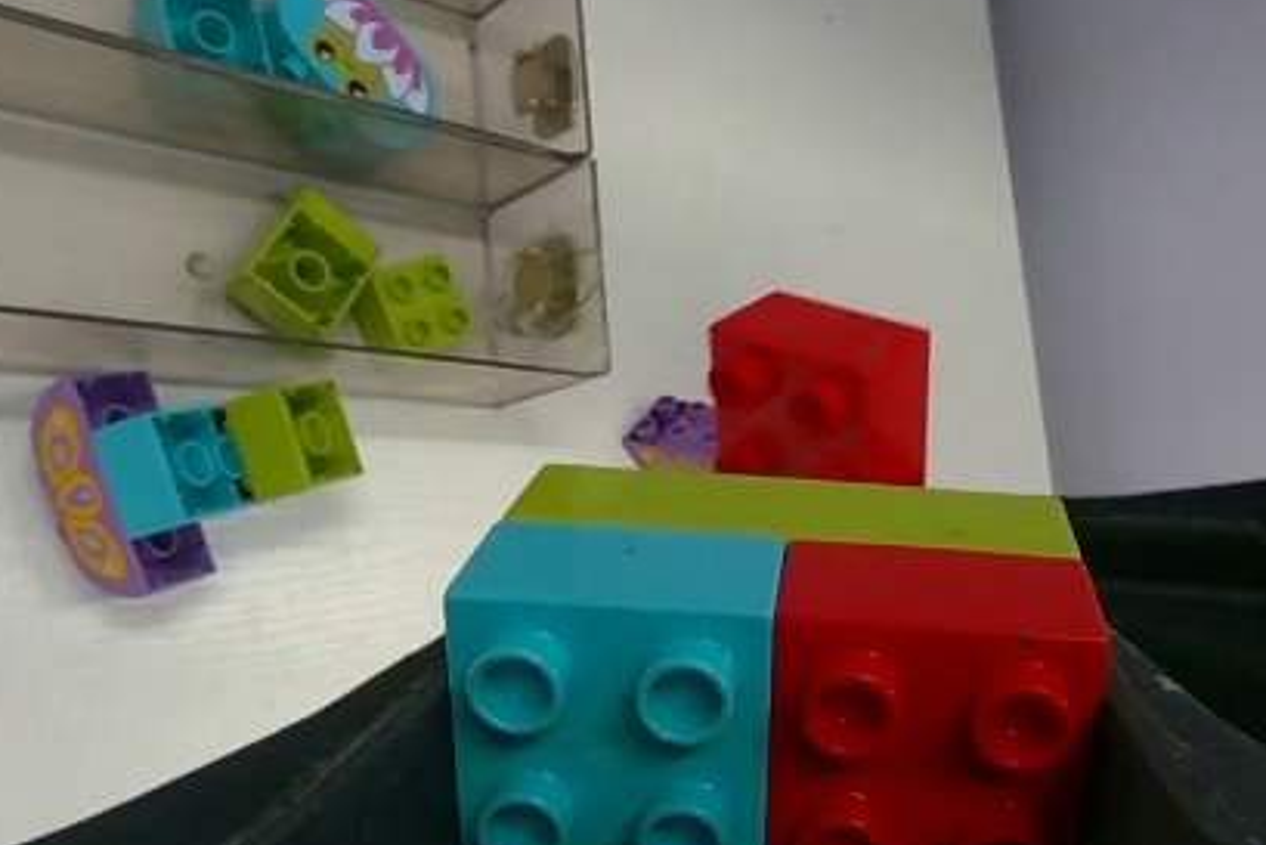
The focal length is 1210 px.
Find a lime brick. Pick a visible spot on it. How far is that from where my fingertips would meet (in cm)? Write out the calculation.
Where the fingertips would meet: at (763, 653), depth ≈ 14.9 cm
Lime brick: at (567, 493), depth ≈ 13.2 cm
Forward = object depth − fingertip depth = 13.2 − 14.9 = -1.7 cm
Right of the fingertips ≈ -2.1 cm
Down from the fingertips ≈ -1.9 cm
Total distance = √(forward² + right² + down²) = √((-1.7)² + (-2.1)² + (-1.9)²) = 3.3 cm
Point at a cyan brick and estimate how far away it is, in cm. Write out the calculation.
Pixel: (611, 648)
Edges: (453, 692), (768, 711)
Size in the image = √((768 − 453)² + (711 − 692)²) = 316 px
True size ≈ 2.9 cm
Depth = focal length × true size / size in the image = 1210 × 2.9 / 316 = 11.1 cm
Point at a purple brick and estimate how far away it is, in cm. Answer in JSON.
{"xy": [673, 434], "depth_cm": 50.7}
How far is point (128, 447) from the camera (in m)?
0.329
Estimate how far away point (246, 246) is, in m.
0.403
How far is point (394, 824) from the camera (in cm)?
10.6
